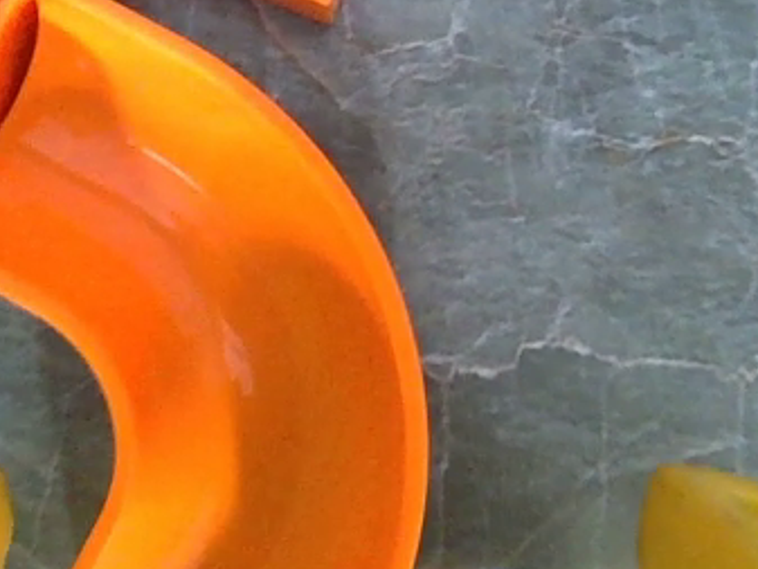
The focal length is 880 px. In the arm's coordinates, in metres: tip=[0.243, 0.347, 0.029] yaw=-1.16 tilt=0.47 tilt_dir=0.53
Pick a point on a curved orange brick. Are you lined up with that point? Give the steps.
Curved orange brick: at (192, 365)
Going straight down, the gripper lands at: (327, 507)
Gap right in the image ≈ -0.014 m
Gap up in the image ≈ 0.015 m
Image right, in the arm's axes = (cos(yaw), sin(yaw)) = (cos(-1.16), sin(-1.16)) = (0.399, -0.917)
Image up, in the arm's axes = (-sin(yaw), cos(yaw)) = (0.917, 0.399)
Move = gap right × image right + gap up × image up = -0.014 × (0.399, -0.917) + 0.015 × (0.917, 0.399) = (0.008, 0.019) m
New position = tip + move = (0.243, 0.347) + (0.008, 0.019) = (0.251, 0.366) m
Distance to move = √(0.008² + 0.019²) = 0.021 m
Lined up (within 0.02 m)? 0.021 ≥ 0.02, so no
